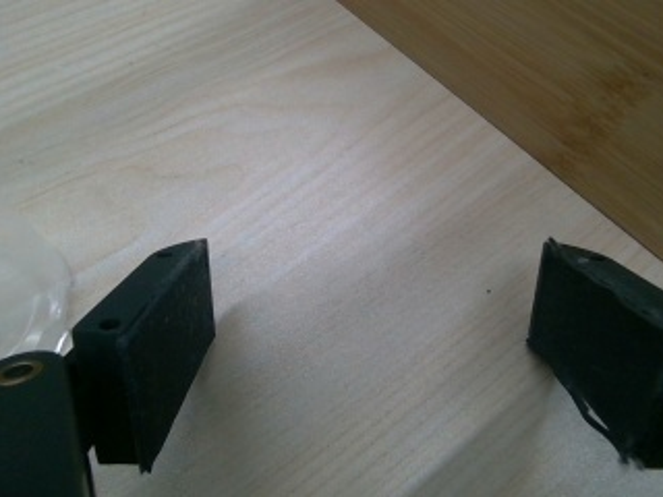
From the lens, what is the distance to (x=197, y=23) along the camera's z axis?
0.160 m

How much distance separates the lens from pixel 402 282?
0.363ft

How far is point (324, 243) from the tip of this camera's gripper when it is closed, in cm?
1.6

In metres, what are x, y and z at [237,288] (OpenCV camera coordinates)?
(-0.023, 0.010, 0.111)

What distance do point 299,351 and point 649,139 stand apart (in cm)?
9.1

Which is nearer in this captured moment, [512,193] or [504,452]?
[504,452]

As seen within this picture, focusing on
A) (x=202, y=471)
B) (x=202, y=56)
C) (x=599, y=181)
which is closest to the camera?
(x=202, y=471)

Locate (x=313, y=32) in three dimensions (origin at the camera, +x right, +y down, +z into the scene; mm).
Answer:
(-6, -76, 157)

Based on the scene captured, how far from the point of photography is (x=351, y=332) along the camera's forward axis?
105 millimetres

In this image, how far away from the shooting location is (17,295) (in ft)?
0.359

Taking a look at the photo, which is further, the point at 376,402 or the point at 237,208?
the point at 237,208

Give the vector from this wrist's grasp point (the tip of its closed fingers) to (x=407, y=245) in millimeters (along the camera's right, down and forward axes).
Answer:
(9, -8, 2)

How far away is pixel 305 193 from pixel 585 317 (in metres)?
0.075

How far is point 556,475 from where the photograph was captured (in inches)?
3.55

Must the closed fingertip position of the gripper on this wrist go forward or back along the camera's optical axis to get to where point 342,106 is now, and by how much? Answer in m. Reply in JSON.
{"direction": "forward", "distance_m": 0.026}

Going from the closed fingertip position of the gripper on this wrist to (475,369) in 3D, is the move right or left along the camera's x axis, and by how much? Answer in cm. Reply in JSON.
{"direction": "right", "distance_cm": 2.2}

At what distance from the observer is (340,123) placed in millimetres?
136

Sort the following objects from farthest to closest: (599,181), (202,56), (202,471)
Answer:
(202,56), (599,181), (202,471)

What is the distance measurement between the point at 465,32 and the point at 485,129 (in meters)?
0.028

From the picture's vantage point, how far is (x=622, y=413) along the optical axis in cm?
6.9

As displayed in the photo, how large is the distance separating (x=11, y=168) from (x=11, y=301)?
4.5 cm

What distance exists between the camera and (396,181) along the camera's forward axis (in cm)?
12.5

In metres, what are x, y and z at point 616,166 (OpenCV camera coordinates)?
(0.069, -0.020, 0.108)

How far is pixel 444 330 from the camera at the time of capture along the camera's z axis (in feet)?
0.344

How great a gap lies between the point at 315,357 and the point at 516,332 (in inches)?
1.85
